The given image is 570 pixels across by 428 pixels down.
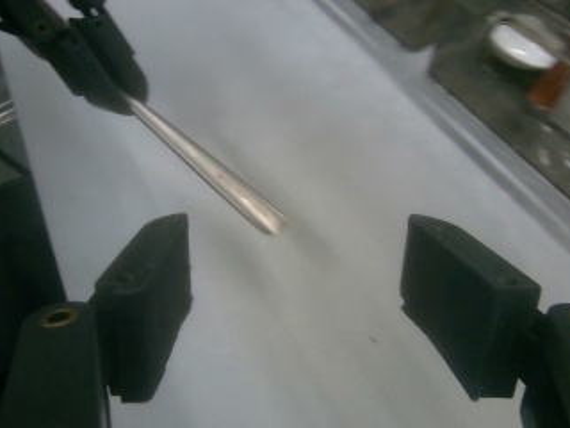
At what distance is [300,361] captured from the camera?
18.4 cm

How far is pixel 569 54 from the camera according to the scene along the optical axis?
180mm

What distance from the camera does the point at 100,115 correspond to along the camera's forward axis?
0.853ft

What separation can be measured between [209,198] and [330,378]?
11.7 cm

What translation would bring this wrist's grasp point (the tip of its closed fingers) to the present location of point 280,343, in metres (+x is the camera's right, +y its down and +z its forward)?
(-0.004, 0.056, 0.075)

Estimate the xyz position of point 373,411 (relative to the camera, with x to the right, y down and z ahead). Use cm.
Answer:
(3.9, 8.7, 17.4)

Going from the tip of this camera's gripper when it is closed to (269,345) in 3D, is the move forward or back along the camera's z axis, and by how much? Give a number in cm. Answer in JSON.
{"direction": "forward", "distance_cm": 7.5}

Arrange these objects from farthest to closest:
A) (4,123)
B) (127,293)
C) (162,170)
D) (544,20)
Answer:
(4,123)
(162,170)
(544,20)
(127,293)

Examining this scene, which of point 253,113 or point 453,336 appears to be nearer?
point 453,336

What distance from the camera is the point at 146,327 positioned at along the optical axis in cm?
6.8

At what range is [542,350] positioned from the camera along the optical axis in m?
0.066

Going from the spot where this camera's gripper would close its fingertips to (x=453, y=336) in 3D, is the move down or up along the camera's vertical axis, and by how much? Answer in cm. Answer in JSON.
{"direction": "down", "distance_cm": 1.9}

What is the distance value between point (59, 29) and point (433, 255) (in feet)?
0.524

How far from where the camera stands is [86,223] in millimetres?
221

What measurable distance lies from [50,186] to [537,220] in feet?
0.929

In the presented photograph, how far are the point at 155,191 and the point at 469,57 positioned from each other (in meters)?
0.199

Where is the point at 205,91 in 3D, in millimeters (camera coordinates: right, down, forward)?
(-55, -85, 267)

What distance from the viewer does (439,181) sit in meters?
0.228

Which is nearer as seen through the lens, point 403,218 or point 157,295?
point 157,295

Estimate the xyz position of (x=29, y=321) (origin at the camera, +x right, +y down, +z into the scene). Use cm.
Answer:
(-4.2, 1.8, 6.1)

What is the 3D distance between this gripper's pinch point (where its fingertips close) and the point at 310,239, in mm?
101

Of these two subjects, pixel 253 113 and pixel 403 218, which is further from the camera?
pixel 253 113

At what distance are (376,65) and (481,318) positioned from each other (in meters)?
0.236

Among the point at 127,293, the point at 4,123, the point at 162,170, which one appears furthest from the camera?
the point at 4,123

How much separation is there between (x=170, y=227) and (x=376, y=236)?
145 mm

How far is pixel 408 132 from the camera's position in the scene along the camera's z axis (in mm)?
245

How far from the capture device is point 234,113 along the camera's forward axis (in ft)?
0.844
